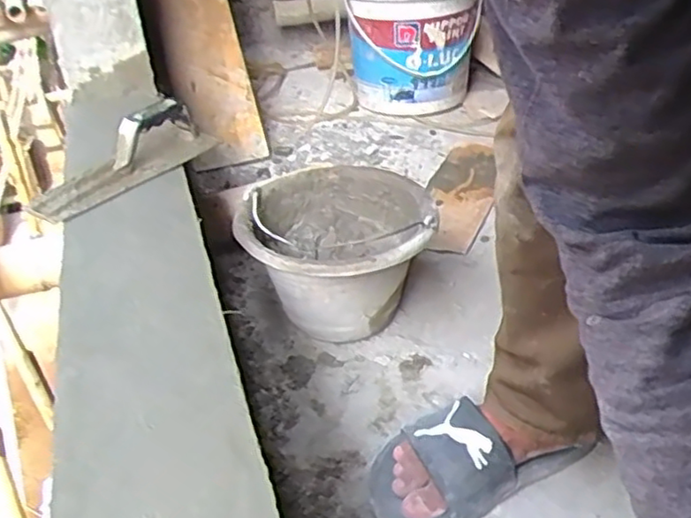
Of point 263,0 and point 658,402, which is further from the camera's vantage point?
point 263,0

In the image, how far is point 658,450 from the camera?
0.849 ft

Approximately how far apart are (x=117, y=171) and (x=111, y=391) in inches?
14.05

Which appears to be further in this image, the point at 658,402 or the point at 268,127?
the point at 268,127

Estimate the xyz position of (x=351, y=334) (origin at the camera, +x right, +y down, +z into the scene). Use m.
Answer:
(0.008, 0.099, 0.880)

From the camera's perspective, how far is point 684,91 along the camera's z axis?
0.227m

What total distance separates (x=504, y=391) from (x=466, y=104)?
3.345 ft

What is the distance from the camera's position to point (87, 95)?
3.230ft

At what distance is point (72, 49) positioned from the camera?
91.5 centimetres

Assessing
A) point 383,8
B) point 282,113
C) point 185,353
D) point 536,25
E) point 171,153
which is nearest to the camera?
point 536,25

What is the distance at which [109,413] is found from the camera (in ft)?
1.617

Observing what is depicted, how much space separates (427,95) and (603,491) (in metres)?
1.004

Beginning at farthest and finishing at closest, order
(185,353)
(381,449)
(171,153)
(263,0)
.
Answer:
(263,0)
(171,153)
(381,449)
(185,353)

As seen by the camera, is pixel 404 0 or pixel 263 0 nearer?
pixel 404 0

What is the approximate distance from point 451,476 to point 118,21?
30.59 inches

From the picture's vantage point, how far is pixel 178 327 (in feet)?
1.926

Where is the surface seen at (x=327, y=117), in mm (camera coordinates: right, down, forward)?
(-41, -324, 1531)

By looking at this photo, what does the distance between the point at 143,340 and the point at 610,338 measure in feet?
1.363

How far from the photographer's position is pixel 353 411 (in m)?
0.800

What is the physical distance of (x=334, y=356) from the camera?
34.56 inches

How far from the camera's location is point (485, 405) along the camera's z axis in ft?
2.292

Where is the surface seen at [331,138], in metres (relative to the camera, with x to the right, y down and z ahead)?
(-0.030, -0.261, 1.449)

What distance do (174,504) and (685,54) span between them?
15.00 inches
